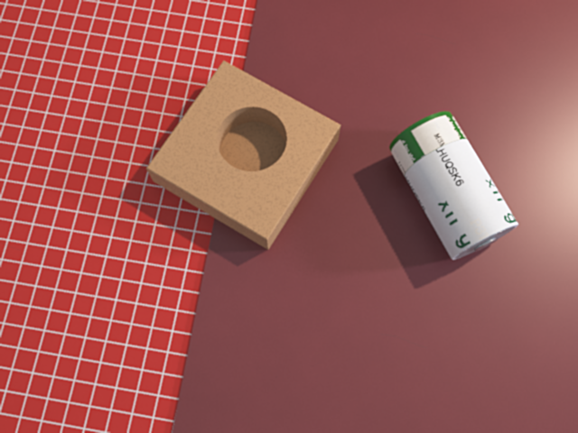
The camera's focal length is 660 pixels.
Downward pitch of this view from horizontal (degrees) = 73
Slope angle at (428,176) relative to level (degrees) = 46
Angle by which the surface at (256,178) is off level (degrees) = 0
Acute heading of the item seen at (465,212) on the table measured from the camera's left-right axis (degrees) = 64
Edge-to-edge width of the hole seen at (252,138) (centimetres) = 3
